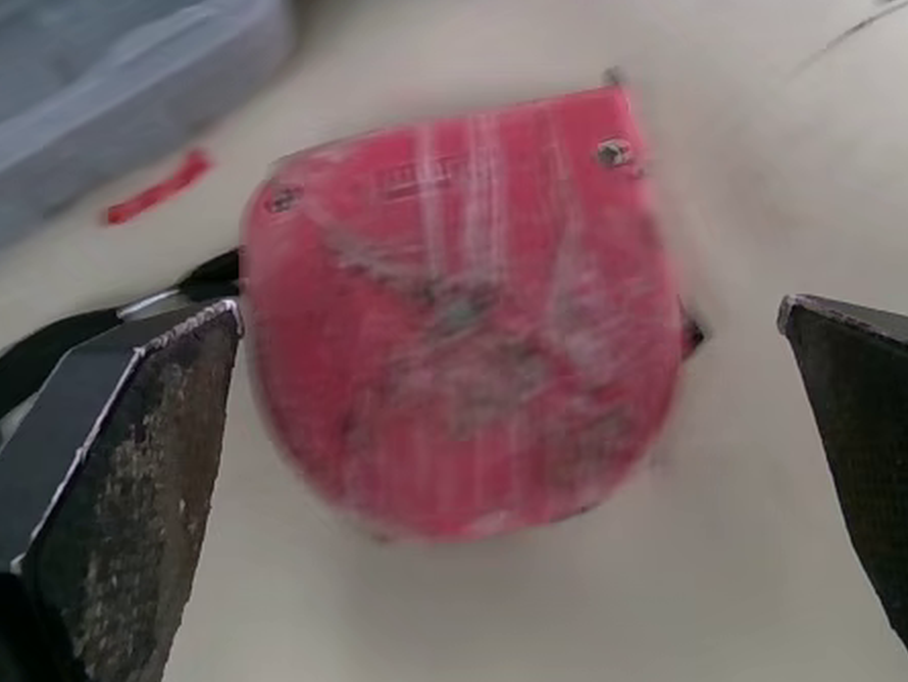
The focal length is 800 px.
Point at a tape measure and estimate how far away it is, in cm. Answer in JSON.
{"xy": [468, 331], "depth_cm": 9.9}
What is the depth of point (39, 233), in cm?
12.5
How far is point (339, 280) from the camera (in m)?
0.10
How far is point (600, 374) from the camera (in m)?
0.10
